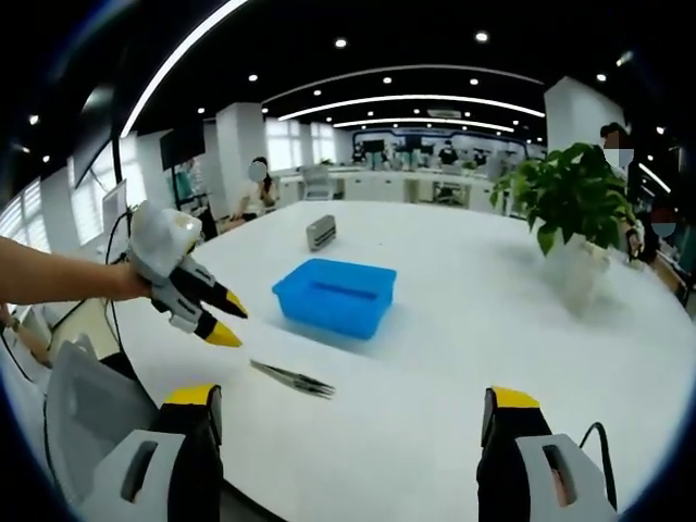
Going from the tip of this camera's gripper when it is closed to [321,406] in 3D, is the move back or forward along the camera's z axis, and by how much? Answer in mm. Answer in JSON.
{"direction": "forward", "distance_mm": 97}

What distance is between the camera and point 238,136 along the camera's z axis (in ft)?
10.577

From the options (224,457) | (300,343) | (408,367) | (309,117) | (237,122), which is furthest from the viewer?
(309,117)

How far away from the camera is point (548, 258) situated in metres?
0.490

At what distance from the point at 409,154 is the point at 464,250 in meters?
5.331

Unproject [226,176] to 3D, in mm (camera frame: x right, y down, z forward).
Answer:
(-2414, -1996, 3710)

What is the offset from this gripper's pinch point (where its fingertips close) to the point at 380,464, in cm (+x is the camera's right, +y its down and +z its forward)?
(2.3, 10.9, 3.4)

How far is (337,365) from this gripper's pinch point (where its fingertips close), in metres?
0.155

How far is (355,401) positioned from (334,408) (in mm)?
24

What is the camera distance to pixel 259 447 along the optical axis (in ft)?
0.570

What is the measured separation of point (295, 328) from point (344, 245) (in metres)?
0.333

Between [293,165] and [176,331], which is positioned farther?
[293,165]

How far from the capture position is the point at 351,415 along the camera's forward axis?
0.690 feet

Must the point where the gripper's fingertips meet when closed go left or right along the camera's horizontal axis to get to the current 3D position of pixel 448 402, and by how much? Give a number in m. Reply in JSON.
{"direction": "right", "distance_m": 0.103}

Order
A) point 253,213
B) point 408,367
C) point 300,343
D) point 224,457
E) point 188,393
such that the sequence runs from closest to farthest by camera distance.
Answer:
point 188,393, point 224,457, point 408,367, point 300,343, point 253,213

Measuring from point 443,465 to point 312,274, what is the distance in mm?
370

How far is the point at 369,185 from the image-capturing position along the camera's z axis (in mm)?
2683

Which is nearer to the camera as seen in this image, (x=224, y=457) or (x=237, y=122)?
(x=224, y=457)

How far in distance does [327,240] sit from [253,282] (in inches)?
9.54

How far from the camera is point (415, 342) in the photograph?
0.299 metres

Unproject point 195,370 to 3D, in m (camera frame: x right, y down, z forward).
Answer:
(-0.224, 0.132, 0.258)

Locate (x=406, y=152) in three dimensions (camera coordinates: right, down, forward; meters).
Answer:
(1.357, -3.080, 4.908)

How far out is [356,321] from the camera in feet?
0.977

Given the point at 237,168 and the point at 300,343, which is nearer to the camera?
the point at 300,343

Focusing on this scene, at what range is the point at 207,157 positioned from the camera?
3692mm

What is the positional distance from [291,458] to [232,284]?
40.1cm

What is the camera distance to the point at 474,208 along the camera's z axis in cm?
226.5
